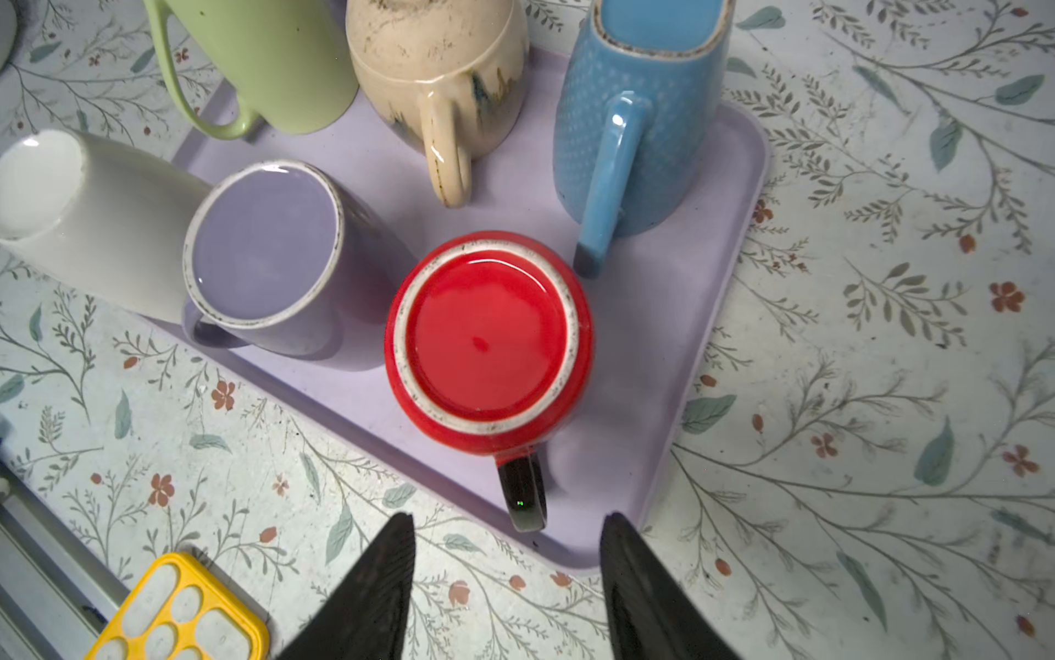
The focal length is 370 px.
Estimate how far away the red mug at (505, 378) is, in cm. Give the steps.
Physical span: about 7.5 cm
Endpoints: (385, 342), (577, 400)
Span in pixels = sqrt((577 - 385)^2 + (400 - 342)^2) = 201 px
Depth = focal length * physical span / span in pixels = 370 * 7.5 / 201 = 13.8 cm
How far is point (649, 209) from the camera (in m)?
0.20
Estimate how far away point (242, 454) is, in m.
0.23
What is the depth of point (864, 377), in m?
0.20
